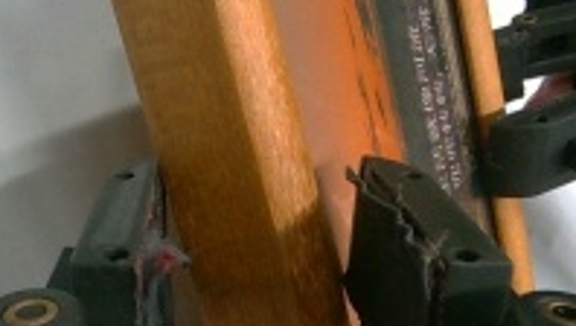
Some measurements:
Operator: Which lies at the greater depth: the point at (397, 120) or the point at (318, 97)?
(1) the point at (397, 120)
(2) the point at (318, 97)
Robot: 1
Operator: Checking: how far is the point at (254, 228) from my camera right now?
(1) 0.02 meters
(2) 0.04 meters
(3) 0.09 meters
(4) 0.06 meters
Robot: 3
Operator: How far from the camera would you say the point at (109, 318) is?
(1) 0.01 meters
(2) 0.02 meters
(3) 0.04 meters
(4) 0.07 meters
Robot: 4
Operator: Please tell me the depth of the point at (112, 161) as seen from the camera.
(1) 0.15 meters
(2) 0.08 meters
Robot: 1
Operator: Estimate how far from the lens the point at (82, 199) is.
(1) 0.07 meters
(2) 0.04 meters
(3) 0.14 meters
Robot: 3
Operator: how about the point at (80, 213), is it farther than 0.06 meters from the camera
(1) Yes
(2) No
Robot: 1
